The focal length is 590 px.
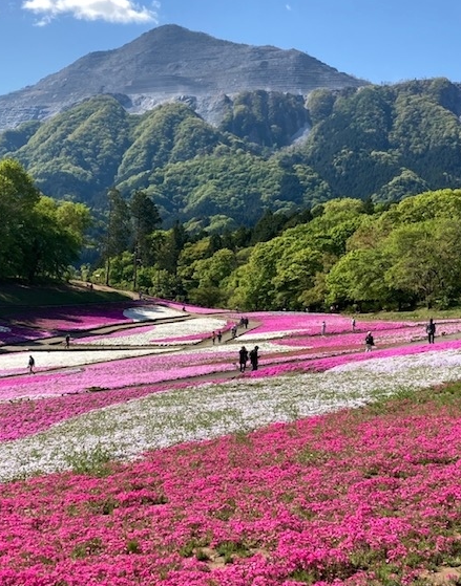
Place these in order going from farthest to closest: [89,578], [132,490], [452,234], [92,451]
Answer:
1. [452,234]
2. [92,451]
3. [132,490]
4. [89,578]

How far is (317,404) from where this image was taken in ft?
87.3

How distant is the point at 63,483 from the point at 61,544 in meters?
5.54

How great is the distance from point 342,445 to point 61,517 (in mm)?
8886

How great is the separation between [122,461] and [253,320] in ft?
192

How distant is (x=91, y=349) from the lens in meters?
60.2

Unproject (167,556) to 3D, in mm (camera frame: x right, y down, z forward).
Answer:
(-1304, 5447, 12212)

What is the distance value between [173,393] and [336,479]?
1815 cm

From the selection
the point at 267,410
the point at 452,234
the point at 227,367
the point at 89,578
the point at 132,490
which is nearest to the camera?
the point at 89,578

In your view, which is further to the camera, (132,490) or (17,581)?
(132,490)

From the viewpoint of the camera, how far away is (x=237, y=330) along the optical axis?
68847mm

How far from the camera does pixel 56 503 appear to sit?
1672 cm

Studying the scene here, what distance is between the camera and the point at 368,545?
11753 mm

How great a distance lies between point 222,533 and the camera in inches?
516

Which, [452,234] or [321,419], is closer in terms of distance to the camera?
[321,419]

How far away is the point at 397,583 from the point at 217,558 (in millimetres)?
3737

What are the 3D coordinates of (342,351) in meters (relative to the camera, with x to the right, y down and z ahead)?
(8.50, 4.46, 44.65)

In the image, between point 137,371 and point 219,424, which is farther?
point 137,371

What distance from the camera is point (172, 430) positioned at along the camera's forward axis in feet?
79.7

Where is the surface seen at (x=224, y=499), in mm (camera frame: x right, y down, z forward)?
(-167, 5393, 15400)

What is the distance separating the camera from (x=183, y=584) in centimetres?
1079

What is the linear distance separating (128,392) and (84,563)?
22.5 m

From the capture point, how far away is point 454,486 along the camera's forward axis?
1417 centimetres
